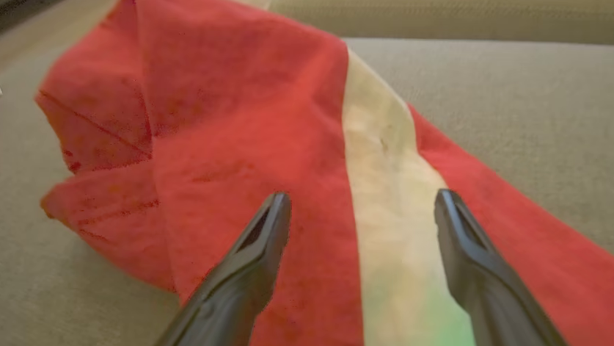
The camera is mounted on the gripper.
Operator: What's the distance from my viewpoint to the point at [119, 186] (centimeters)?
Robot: ~16.7cm
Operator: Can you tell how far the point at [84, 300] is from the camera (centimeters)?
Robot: ~19.0cm
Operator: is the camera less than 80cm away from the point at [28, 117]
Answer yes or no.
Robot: yes
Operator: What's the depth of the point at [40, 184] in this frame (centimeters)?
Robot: ~26.2cm
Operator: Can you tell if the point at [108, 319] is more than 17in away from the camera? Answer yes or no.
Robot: no
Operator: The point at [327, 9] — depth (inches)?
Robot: ~19.2in
